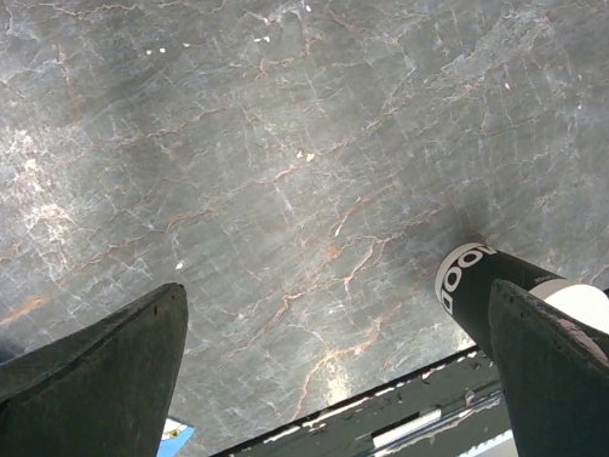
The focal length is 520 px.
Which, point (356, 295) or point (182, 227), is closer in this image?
point (182, 227)

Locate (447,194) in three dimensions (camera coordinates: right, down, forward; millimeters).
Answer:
(111, -26, 398)

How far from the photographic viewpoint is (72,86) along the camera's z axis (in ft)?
0.955

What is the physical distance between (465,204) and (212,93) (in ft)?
0.698

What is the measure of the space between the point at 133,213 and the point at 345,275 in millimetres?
156

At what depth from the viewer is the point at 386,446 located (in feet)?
1.528

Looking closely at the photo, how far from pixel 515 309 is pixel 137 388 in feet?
0.287

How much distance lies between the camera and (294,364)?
1.325 ft

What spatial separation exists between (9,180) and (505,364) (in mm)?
277

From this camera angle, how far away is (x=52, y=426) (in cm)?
8.3

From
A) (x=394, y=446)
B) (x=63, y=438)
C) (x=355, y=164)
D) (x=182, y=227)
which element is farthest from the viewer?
(x=394, y=446)

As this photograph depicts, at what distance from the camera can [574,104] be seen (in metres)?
0.411

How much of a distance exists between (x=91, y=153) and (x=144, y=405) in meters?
0.221

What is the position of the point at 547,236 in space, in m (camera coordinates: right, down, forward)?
(0.217, 0.008, 0.450)

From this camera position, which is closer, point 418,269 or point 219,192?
point 219,192

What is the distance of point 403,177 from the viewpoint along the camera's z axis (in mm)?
380

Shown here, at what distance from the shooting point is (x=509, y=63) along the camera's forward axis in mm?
377

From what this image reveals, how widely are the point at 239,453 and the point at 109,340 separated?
1.138 feet

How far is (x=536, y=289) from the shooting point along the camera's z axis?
1.062 ft

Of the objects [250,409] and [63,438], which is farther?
[250,409]

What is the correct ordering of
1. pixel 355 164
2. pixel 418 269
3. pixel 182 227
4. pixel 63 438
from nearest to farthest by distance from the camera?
1. pixel 63 438
2. pixel 182 227
3. pixel 355 164
4. pixel 418 269

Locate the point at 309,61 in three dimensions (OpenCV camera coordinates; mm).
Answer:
(4, -105, 328)

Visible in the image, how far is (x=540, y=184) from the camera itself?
16.81 inches
